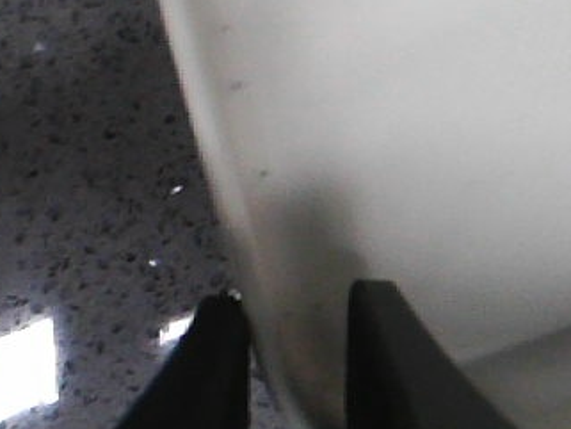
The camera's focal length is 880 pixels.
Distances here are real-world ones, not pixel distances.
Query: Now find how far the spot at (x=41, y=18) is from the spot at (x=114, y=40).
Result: 1.5 centimeters.
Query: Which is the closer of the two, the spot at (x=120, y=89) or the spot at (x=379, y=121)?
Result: The spot at (x=379, y=121).
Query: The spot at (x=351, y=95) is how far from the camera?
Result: 12.9 centimeters.
